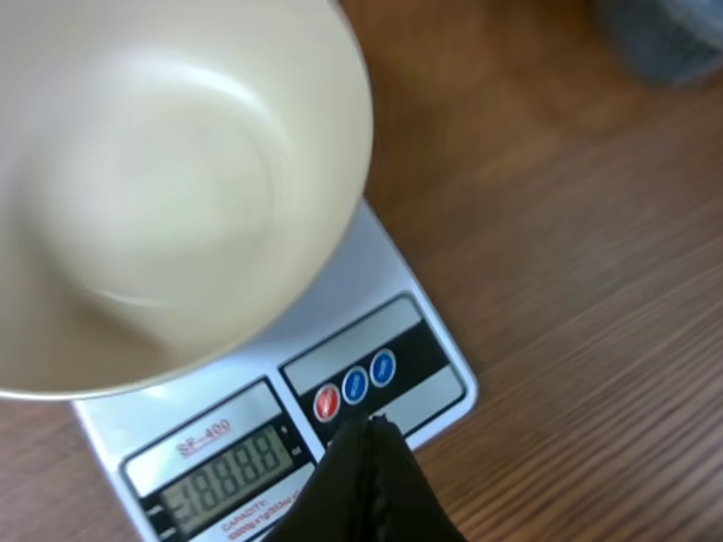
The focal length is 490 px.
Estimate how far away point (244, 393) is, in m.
0.21
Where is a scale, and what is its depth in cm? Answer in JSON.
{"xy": [210, 441], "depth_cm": 20.2}
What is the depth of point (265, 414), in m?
0.21
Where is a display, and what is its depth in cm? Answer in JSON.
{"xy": [246, 465], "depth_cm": 20.3}
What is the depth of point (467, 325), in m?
0.25
